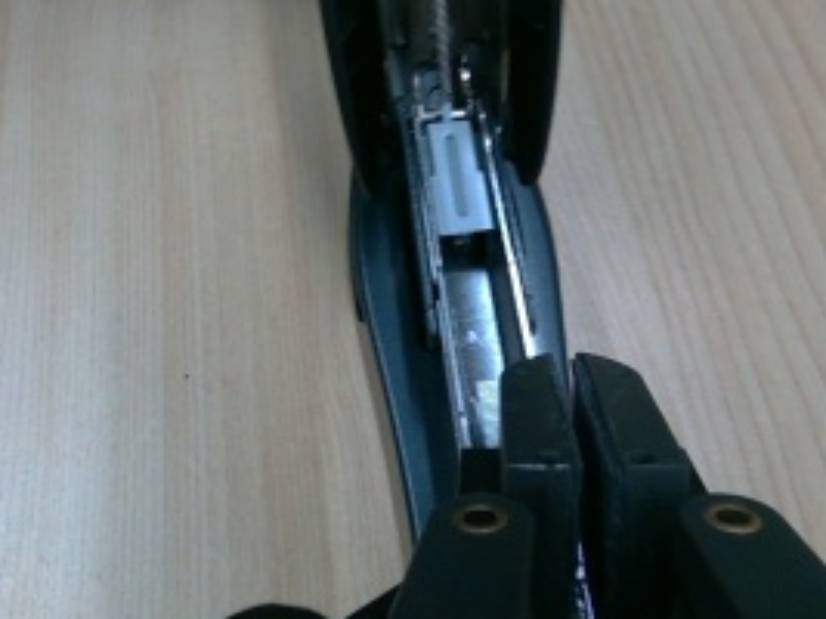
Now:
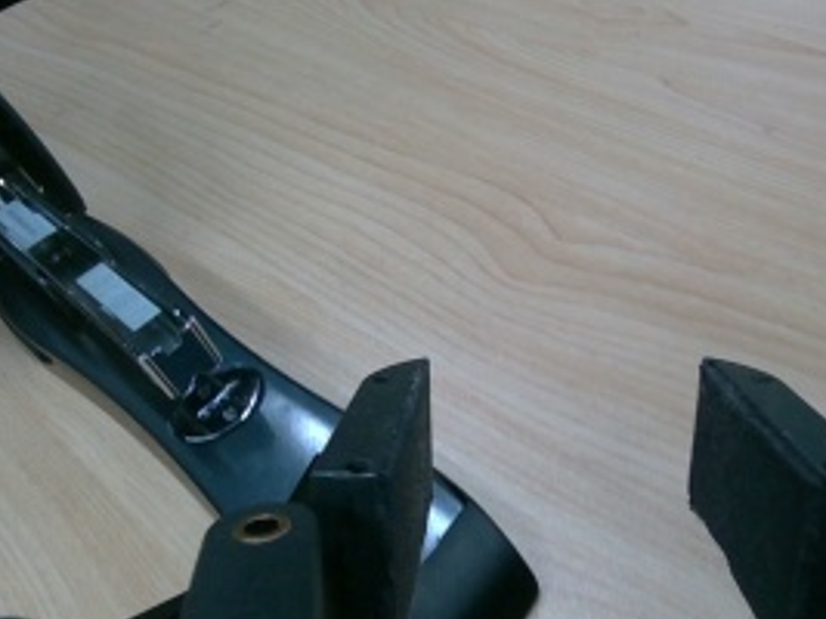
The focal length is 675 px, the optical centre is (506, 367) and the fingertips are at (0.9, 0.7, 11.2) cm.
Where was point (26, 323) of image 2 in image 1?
[373, 264]
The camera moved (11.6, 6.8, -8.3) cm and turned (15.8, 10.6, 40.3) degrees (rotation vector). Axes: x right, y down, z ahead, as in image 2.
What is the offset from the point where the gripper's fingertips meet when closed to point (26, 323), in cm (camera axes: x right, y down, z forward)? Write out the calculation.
Same point in image 1: (373, 264)
Lens distortion: small
Without the rotation = (373, 264) rotated by (-15.8, -10.6, -40.3) degrees = (270, 600)
Disparity in y = 600 − 323 = 277 px
Pixels from centre = 600 − 367 = 233 px
Depth = (focal length × move down − pixels from centre × move ahead) ÷ disparity = (675 × 6.8 − 233 × (-8.3)) ÷ 277 = (4590 − (-1933.9)) ÷ 277 = 6523.9 ÷ 277 = 23.6 cm
Right of the camera ≈ -17.0 cm
Down from the camera ≈ -1.6 cm
Offset = (right, down, depth) − fingertips = (-17.0, -1.6, 23.6) − (0.9, 0.7, 11.2) = (-17.9, -2.3, 12.4) cm
Between the fingers? no
